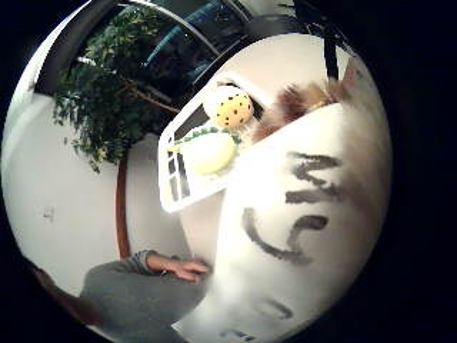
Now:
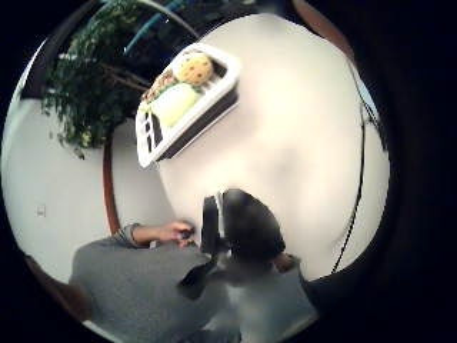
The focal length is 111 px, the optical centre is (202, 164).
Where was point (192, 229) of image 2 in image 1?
[209, 271]
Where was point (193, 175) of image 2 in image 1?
[217, 223]
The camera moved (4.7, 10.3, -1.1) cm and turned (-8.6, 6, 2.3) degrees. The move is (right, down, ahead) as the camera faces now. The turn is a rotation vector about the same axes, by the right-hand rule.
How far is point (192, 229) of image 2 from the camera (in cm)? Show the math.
Same point in image 1: (209, 271)
Lens distortion: too large to triangulate
Estimated depth ~ 36.8 cm
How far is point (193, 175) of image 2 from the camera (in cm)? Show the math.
Same point in image 1: (217, 223)
Lens distortion: too large to triangulate
Estimated depth ~ 36.6 cm
